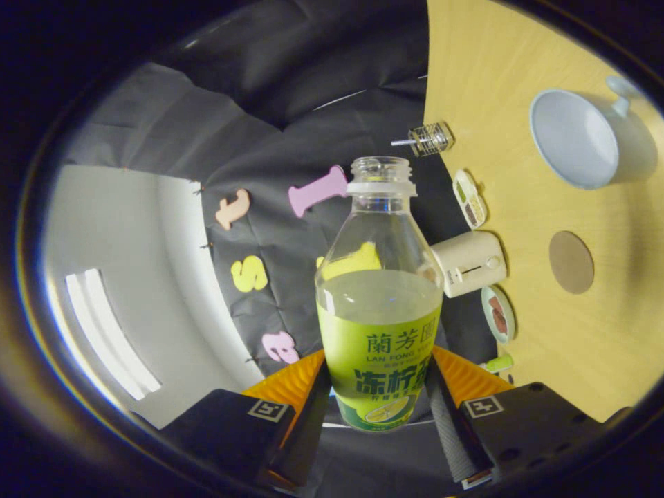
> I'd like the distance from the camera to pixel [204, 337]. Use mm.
1403 mm
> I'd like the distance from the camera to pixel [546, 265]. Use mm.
269 mm
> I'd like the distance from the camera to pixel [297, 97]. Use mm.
747 mm
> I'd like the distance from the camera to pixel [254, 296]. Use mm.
1102 mm
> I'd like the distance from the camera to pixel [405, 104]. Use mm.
708 mm
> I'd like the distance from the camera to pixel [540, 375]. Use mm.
280 mm
